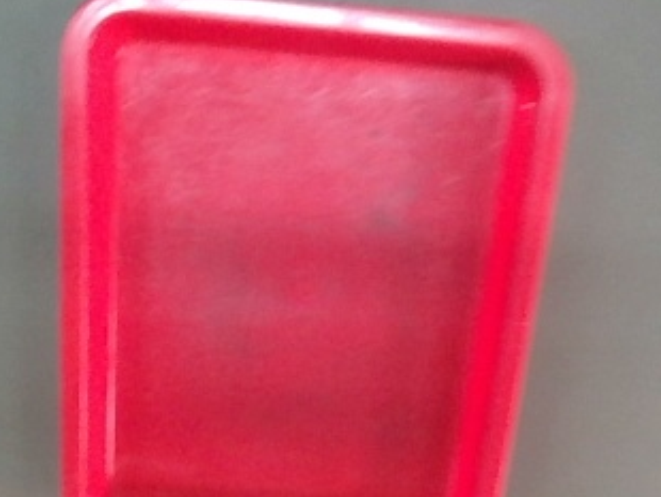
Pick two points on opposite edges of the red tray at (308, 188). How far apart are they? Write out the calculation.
Physical span ≈ 26.2 cm
Edges: (63, 268), (532, 313)
Span in the image = √((532 - 63)² + (313 - 268)²) = 471 px
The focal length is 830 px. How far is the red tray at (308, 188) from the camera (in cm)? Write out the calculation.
Depth = focal length × physical span / span in the image = 830 × 26.2 / 471 = 46.2 cm
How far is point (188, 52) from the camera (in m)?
0.445
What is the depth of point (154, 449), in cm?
51.6
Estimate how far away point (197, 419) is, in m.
0.510
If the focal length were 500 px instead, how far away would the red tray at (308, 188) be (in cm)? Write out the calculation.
Depth = focal length × physical span / span in the image = 500 × 26.2 / 471 = 27.8 cm
